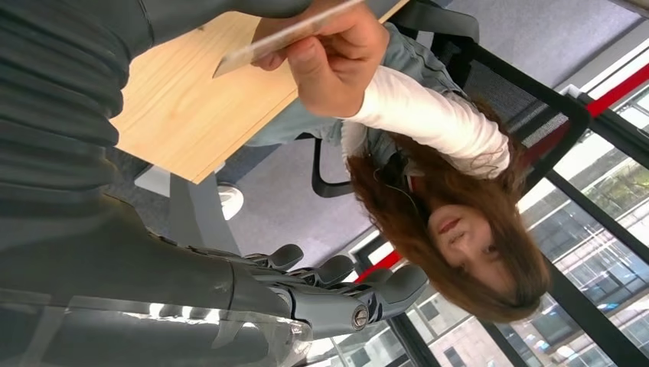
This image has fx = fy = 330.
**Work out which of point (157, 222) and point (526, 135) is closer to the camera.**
point (526, 135)

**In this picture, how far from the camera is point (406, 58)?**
85.6 cm

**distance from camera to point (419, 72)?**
87.0 cm

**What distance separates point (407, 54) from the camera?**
85.3 cm

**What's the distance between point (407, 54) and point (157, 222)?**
164.7 cm

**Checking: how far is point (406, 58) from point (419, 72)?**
5.3 cm

